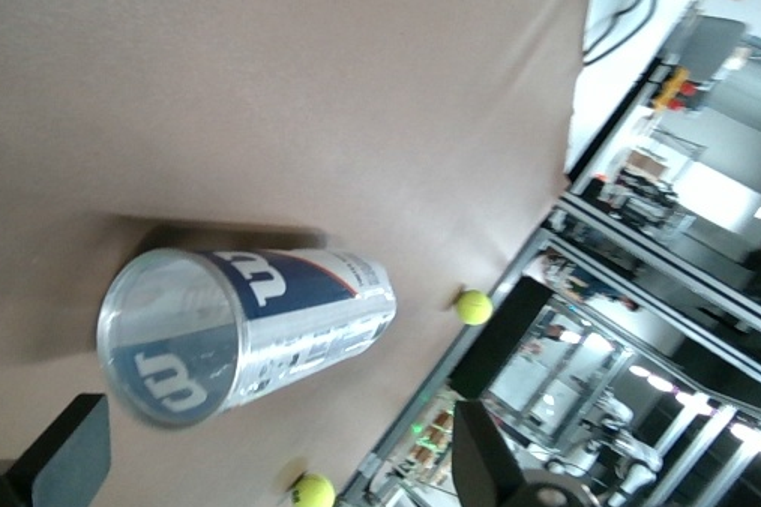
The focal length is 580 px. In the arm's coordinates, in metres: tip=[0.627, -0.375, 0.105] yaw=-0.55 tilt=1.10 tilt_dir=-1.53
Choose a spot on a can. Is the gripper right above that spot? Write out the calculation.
Can: at (204, 332)
Where the gripper would land: (56, 217)
Error right in the image ≈ 0.019 m
Error up in the image ≈ -0.063 m
Image right, in the arm's axes = (cos(yaw), sin(yaw)) = (cos(-0.55), sin(-0.55)) = (0.853, -0.523)
Image up, in the arm's axes = (-sin(yaw), cos(yaw)) = (0.523, 0.853)
Move = error right × image right + error up × image up = 0.019 × (0.853, -0.523) + (-0.063) × (0.523, 0.853) = (-0.017, -0.064) m
Target = tip + move = (0.627, -0.375) + (-0.017, -0.064) = (0.610, -0.439) m
Distance to move = √((-0.017)² + (-0.064)²) = 0.066 m
Lined up (within 0.02 m)? 0.066 ≥ 0.02, so no
